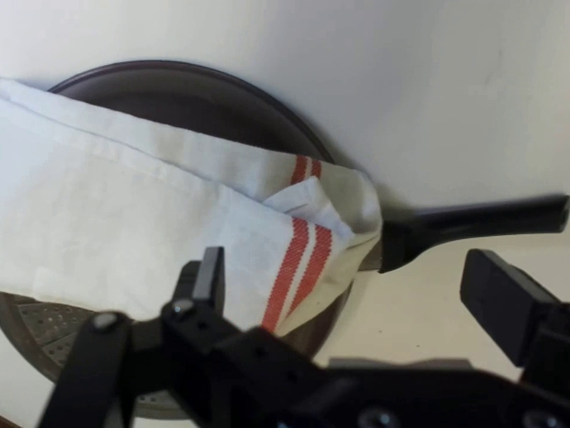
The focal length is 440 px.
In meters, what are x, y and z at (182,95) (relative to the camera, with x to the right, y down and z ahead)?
(-0.076, -0.088, 0.320)

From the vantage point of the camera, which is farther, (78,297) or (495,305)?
(78,297)

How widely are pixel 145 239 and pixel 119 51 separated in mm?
140

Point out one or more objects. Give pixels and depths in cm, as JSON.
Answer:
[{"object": "towel", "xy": [105, 219], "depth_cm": 29.5}]

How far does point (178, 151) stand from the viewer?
11.40 inches

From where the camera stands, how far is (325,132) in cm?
35.4

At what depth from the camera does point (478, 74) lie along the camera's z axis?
13.77 inches

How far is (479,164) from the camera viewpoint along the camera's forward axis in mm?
376

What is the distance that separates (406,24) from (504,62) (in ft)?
0.277

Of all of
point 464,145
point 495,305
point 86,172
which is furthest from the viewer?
point 464,145

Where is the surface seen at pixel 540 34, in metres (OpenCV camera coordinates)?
(0.193, -0.137, 0.344)

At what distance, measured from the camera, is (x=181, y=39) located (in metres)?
0.317

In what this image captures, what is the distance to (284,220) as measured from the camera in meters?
0.293

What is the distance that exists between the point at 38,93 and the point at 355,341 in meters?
0.342

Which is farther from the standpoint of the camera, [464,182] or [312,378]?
[464,182]

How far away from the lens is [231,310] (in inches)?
12.22

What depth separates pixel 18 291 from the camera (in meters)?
0.305

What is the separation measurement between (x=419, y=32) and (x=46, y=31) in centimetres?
27.4
